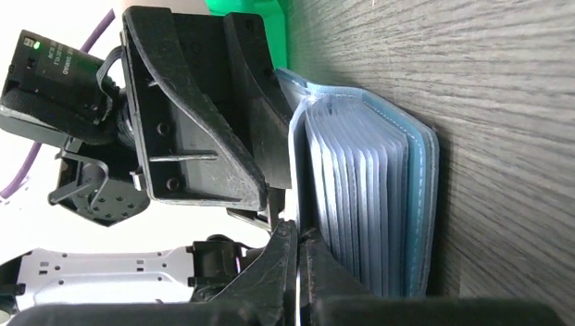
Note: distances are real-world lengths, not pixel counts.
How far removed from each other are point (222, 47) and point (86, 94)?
0.355ft

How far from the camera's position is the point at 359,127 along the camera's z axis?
11.4 cm

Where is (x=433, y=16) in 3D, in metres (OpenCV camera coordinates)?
(0.030, -0.030, 0.082)

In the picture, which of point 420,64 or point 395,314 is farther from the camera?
point 420,64

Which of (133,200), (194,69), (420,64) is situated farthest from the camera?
(133,200)

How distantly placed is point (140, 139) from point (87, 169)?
5.30 inches

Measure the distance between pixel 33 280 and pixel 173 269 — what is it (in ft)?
0.509

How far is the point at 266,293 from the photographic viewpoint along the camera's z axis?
8.1 centimetres

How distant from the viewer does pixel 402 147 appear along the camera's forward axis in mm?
98

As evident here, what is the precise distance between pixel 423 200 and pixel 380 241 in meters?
0.017

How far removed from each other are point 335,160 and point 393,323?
0.241ft

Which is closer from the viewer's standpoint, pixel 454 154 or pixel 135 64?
pixel 454 154

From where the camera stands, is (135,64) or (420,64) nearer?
(420,64)

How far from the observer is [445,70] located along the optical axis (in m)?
0.080

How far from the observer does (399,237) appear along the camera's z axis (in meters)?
0.105

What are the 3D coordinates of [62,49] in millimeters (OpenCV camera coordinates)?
(-146, -74, 272)

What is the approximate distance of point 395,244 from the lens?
10.6 centimetres

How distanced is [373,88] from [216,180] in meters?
0.094

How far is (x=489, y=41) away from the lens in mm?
65

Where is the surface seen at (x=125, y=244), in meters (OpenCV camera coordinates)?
(-0.349, 0.176, 0.876)

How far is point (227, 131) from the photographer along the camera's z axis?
18.2 centimetres

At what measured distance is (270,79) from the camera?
21.9 cm

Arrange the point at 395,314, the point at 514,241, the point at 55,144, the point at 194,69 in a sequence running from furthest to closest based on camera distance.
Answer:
1. the point at 55,144
2. the point at 194,69
3. the point at 514,241
4. the point at 395,314
